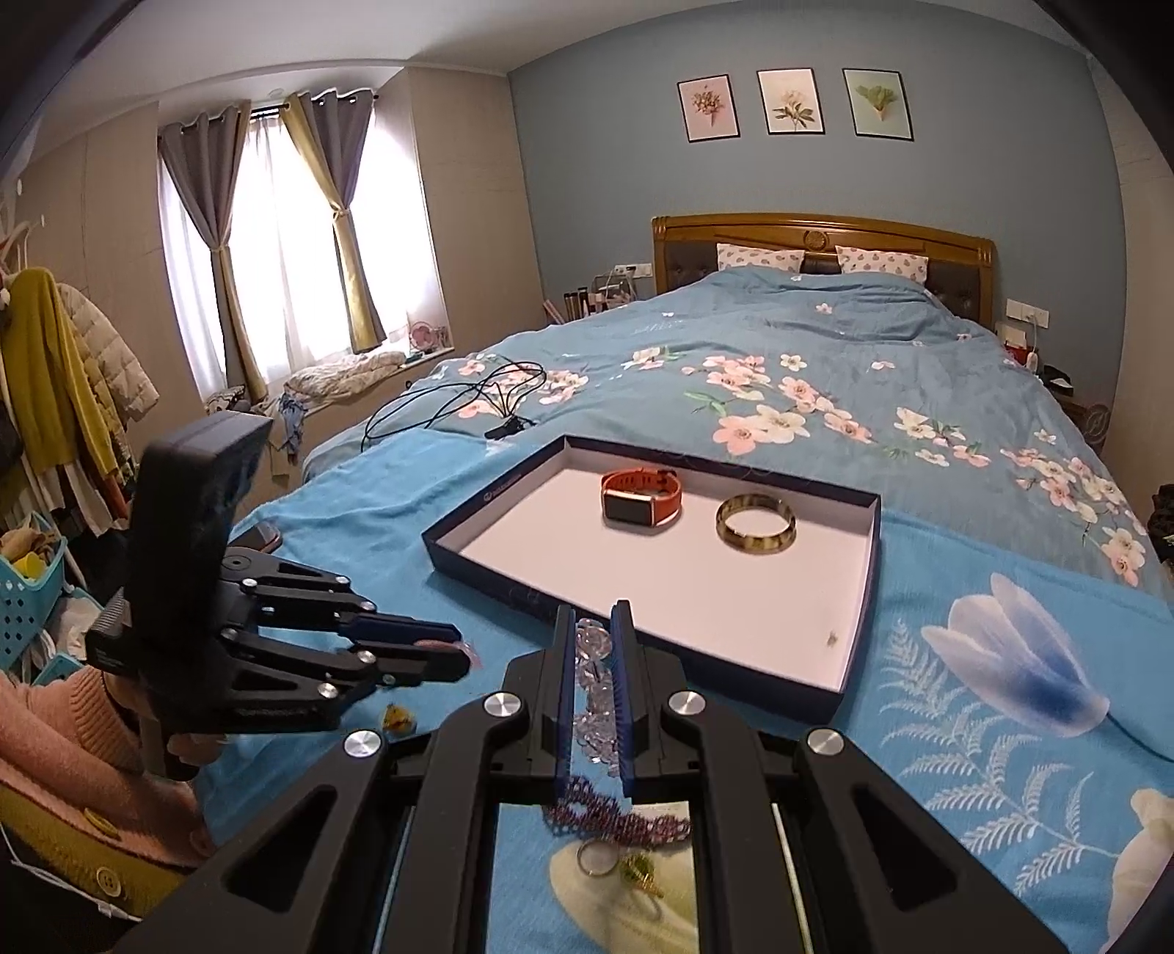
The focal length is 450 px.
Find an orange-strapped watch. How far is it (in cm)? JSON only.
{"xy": [646, 498], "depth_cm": 33.7}
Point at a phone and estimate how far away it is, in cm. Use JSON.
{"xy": [263, 538], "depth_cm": 40.1}
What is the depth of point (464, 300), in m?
2.432
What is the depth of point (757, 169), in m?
1.673
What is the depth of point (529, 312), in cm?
285.5
